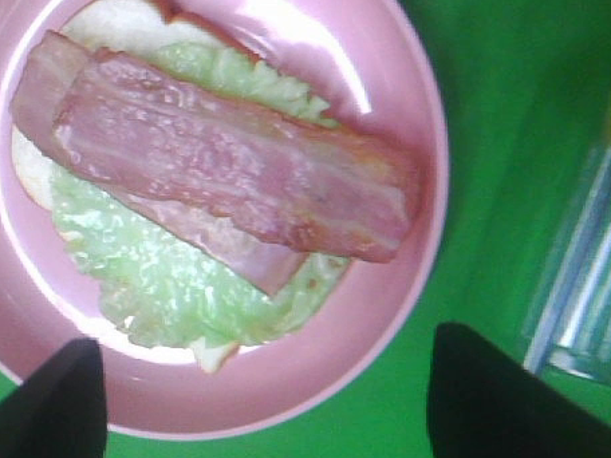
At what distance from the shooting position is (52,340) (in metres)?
0.277

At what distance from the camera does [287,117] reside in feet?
0.766

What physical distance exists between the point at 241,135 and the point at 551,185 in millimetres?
117

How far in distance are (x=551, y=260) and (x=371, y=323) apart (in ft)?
0.240

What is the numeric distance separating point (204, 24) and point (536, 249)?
0.151 metres

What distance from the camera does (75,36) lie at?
24.3cm

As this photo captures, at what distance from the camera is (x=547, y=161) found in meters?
0.256

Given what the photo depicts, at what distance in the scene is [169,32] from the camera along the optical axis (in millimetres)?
236

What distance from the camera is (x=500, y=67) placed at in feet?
0.823

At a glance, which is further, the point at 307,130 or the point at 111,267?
the point at 111,267

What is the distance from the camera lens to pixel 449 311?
0.895 ft

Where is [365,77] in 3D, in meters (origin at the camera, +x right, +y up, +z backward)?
(0.022, 0.056, -0.245)

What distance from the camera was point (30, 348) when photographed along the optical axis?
27.1 centimetres

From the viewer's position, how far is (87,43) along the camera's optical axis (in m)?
0.242

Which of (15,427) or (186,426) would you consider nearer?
(15,427)

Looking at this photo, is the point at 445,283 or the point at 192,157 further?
the point at 445,283

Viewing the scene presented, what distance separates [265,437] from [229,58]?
0.532 ft

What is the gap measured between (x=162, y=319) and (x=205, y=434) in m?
0.048

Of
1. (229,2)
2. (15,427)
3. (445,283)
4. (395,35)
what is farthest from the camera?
(445,283)

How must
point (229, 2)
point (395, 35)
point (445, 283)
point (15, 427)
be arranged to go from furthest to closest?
point (445, 283)
point (229, 2)
point (395, 35)
point (15, 427)

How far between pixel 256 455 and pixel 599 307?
152 mm

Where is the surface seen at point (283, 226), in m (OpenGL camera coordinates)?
(-0.008, 0.001, -0.240)

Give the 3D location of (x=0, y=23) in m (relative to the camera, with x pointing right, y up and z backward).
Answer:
(-0.120, 0.081, -0.255)
